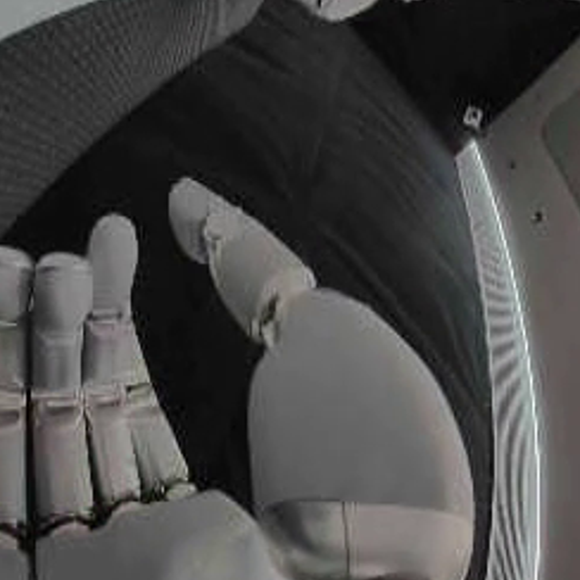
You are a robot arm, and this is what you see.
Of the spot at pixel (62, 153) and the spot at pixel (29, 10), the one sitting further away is the spot at pixel (62, 153).
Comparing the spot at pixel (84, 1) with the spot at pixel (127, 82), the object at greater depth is the spot at pixel (127, 82).
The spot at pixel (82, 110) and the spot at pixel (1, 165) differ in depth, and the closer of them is the spot at pixel (1, 165).
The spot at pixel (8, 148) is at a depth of 0.162 m.
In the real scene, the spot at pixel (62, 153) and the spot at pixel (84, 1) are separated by 0.133 m, point to point.
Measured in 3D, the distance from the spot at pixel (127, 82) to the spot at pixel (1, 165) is 0.170 m.
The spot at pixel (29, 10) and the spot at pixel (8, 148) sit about 0.091 m from each other.
